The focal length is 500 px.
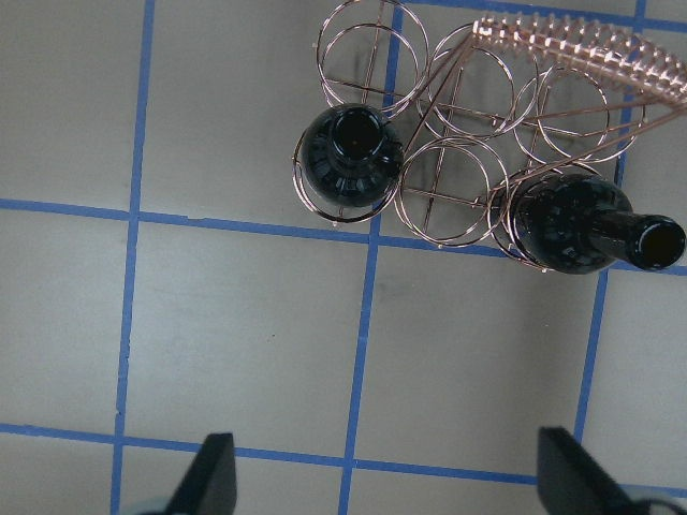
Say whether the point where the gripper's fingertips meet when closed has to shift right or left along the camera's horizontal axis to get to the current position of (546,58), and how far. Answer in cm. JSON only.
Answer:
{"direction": "right", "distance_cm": 6.1}

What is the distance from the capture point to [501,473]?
20.66 inches

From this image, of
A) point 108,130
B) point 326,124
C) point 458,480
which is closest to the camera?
point 326,124

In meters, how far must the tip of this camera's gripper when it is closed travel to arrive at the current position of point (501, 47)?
0.147

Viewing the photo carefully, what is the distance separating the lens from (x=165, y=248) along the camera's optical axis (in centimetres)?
50.5

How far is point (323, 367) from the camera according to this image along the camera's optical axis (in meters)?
0.515

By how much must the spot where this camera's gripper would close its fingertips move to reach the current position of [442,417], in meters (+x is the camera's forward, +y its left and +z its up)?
(0.360, -0.086, -0.112)

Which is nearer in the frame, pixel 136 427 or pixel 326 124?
pixel 326 124

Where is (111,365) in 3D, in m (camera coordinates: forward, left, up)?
(0.516, 0.249, -0.116)

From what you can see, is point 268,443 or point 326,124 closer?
point 326,124

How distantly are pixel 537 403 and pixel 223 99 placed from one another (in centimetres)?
44.7

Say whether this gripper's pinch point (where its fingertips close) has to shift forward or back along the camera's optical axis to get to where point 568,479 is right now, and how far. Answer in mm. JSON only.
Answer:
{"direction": "back", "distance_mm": 34}

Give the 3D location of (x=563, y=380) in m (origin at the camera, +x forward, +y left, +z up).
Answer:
(0.515, -0.222, -0.131)

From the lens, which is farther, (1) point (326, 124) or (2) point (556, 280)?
(2) point (556, 280)

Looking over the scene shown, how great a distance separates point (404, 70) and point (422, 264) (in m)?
0.194

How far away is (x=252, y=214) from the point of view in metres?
0.501

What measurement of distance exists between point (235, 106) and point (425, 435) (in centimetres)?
38.9

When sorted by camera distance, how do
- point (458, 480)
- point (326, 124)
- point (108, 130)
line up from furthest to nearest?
point (458, 480)
point (108, 130)
point (326, 124)

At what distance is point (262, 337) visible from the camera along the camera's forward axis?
513mm

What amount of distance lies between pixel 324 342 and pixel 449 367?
13.2 centimetres

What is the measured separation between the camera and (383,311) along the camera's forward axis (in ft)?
1.671

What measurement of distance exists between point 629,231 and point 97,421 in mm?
525

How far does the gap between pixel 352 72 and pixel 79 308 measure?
367 mm

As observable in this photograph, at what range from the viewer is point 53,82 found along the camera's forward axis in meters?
0.490

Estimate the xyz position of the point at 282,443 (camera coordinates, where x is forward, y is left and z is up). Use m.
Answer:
(0.523, 0.071, -0.200)

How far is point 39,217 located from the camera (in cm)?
50.2

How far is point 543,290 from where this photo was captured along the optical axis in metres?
0.507
